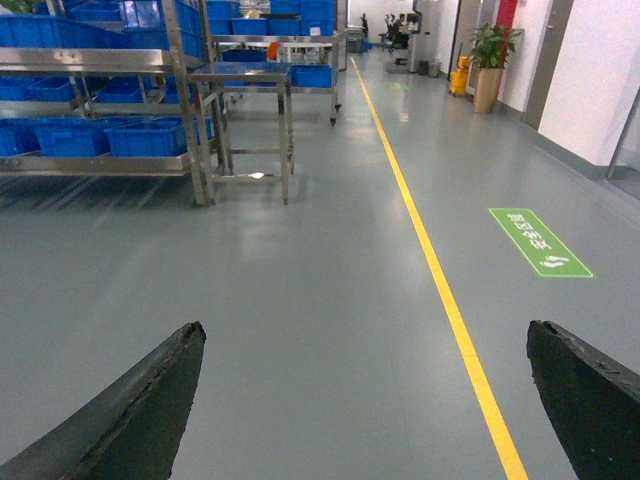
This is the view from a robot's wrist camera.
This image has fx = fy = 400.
which is deeper pixel column 435, row 269 or pixel column 433, row 360
Answer: Probably pixel column 435, row 269.
In this image, which is closer: pixel column 396, row 389 or pixel column 554, row 248?
Answer: The nearer one is pixel column 396, row 389.
I need to know if pixel column 90, row 149 is closer than 11 ft to the camera. True or false?
Answer: True
